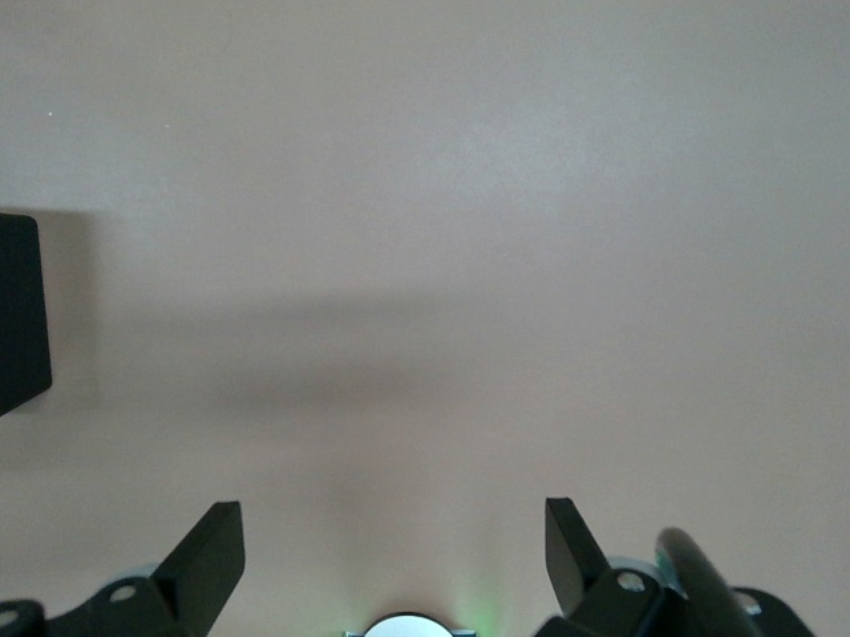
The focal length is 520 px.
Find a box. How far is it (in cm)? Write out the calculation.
Pixel: (20, 312)
Edge pixels: (26, 215), (26, 402)
Span in the image = 402 - 215 = 187 px
Physical span: about 22.9 cm
Depth = focal length * physical span / span in the image = 520 * 22.9 / 187 = 63.7 cm
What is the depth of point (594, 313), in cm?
62.8
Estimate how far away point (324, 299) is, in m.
0.639
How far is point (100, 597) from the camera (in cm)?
10.3
